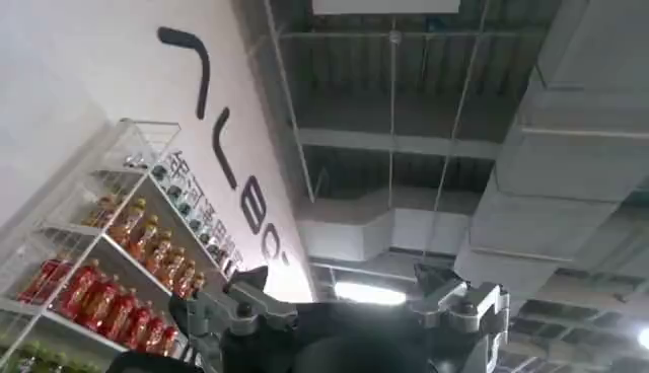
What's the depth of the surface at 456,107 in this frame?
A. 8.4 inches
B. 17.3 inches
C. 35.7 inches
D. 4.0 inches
C
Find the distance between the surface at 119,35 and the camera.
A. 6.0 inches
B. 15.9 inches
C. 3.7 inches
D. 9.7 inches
B
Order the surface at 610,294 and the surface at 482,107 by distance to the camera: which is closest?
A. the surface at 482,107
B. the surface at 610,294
A
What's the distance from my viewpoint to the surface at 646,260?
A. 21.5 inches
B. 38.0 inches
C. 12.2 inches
B
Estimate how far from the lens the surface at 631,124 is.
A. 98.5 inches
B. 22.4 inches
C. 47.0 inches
B
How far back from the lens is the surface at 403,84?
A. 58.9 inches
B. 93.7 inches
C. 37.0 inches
C
